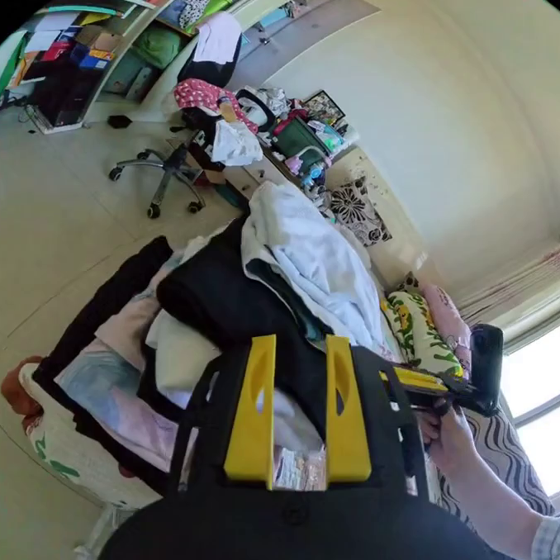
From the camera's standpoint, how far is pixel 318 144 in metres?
1.614

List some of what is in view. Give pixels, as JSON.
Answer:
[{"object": "office chair", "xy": [166, 167]}]

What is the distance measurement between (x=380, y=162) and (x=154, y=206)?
1786 mm

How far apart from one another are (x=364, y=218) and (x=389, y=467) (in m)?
1.979

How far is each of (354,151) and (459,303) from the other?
178.6 cm

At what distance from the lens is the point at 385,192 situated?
1.925 m

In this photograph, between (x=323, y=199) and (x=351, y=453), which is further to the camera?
(x=323, y=199)

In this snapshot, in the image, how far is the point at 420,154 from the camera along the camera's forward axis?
1.703 m

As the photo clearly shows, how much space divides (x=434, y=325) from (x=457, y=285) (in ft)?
3.239

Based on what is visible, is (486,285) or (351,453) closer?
(351,453)

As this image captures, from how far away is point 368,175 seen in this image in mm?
1878

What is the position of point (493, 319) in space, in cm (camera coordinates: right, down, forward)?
(193.6, 24.2, 153.3)

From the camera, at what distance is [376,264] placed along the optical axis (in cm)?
219.1

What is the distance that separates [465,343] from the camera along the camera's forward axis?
1.285 m

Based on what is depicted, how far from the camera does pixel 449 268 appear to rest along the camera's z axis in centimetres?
208.7

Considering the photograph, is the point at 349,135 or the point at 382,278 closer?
the point at 349,135

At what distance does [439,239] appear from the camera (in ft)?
6.574

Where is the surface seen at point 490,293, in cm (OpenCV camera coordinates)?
(206.8, 1.2, 172.2)
